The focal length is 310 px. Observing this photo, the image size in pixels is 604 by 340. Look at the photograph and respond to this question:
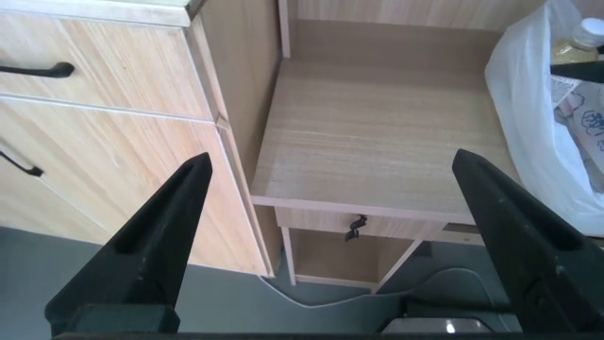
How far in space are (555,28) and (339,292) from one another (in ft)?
2.794

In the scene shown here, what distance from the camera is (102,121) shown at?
424mm

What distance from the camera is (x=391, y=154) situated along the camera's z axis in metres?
0.489

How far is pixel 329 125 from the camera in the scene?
52.1 cm

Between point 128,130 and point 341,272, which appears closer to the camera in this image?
point 128,130

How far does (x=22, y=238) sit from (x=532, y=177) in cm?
152.2

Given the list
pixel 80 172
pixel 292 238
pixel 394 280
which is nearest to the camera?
pixel 80 172

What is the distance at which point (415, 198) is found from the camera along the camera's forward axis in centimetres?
44.7

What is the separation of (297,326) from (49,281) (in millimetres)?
847

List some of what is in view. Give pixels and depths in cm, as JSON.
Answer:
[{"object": "drawers", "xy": [94, 94], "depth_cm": 38.2}]

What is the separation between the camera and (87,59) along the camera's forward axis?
33.5 centimetres

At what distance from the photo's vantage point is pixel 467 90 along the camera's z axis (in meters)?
0.571

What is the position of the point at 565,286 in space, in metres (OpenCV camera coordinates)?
(0.062, 0.025, 0.072)

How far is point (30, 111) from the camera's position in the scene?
1.440 ft

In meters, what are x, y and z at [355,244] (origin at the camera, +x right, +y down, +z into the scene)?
(0.178, 0.211, 0.998)

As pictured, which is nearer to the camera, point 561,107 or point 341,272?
point 561,107

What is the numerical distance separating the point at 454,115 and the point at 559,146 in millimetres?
187

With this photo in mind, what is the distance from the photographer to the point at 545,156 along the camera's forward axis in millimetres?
384
